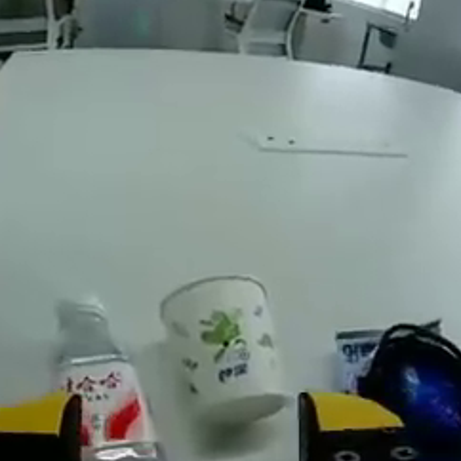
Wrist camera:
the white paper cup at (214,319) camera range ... 23 cm.
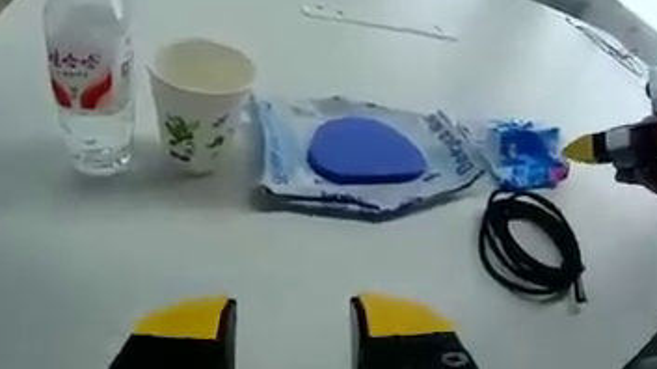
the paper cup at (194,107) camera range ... 24 cm.
